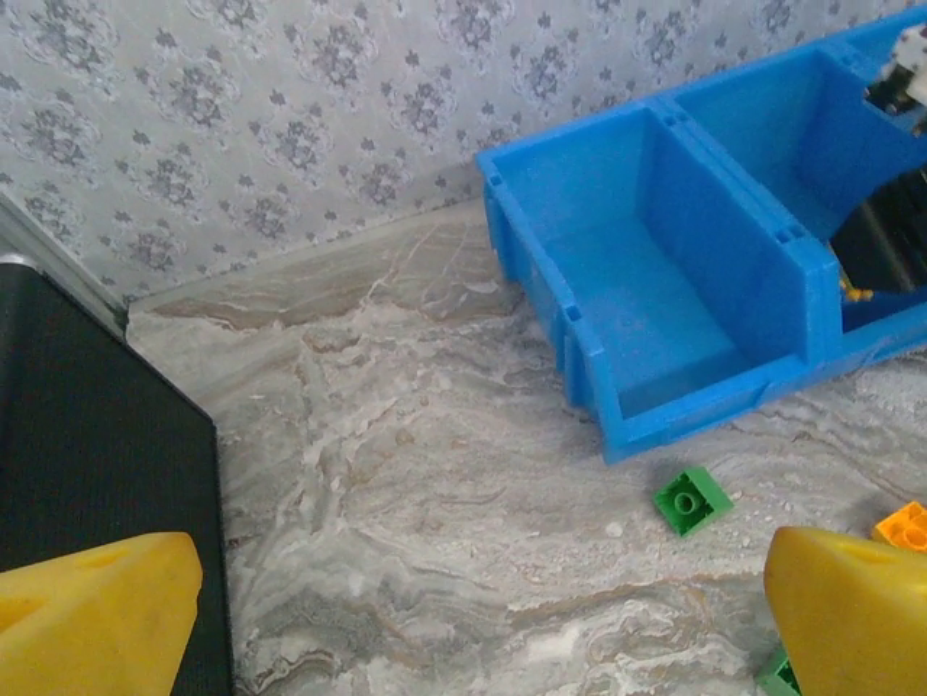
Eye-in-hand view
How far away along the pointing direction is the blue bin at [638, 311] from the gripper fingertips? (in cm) 36.9
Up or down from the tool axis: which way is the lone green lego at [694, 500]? down
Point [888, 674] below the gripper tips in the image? yes
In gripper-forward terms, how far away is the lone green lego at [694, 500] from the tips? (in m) 0.216
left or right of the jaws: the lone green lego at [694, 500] right
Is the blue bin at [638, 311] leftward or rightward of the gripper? right
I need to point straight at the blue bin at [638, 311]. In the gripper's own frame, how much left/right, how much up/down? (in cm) right 13.2; down 10.2
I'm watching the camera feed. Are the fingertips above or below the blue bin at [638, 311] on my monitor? below
